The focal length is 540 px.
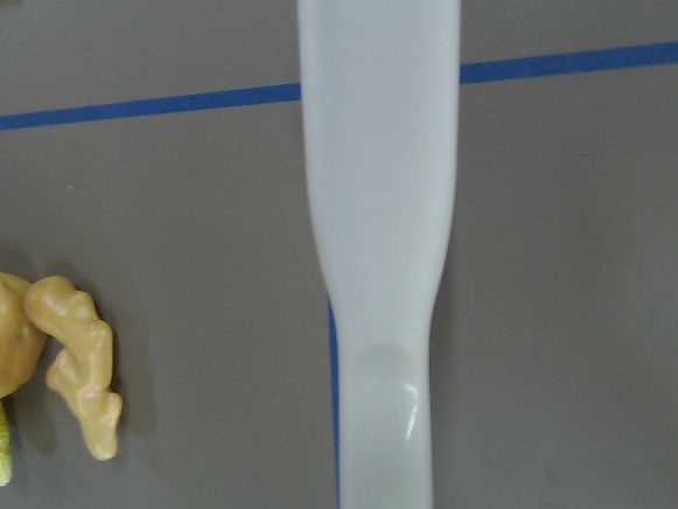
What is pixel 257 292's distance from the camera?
0.350 metres

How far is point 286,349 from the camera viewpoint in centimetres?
34.9

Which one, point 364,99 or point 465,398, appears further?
point 465,398

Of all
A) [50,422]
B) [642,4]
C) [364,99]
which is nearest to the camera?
[364,99]

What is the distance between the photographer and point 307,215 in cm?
33.2

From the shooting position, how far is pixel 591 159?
27.8 centimetres

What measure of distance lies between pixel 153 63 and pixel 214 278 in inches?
5.69

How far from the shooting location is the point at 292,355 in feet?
1.141

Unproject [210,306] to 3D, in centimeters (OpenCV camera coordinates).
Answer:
(-8.6, 3.5, 36.2)

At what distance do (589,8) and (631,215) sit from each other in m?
0.105

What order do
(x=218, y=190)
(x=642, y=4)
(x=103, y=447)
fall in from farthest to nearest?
1. (x=103, y=447)
2. (x=218, y=190)
3. (x=642, y=4)

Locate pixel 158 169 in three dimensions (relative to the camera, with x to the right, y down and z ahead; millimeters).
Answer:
(-121, -56, 360)

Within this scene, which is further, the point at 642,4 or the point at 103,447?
the point at 103,447

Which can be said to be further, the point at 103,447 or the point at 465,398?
the point at 103,447

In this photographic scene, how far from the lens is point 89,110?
1.217 ft

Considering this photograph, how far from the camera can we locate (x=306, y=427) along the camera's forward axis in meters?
0.352

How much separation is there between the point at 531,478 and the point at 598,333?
0.094 meters

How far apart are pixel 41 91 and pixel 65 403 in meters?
0.232

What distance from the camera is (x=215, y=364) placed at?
1.206ft

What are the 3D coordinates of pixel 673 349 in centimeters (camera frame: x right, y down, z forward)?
(17.3, 4.9, 27.8)

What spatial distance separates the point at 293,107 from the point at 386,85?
0.701 feet

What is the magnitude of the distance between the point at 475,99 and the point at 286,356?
0.193 meters

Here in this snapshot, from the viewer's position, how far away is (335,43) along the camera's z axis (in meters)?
0.123
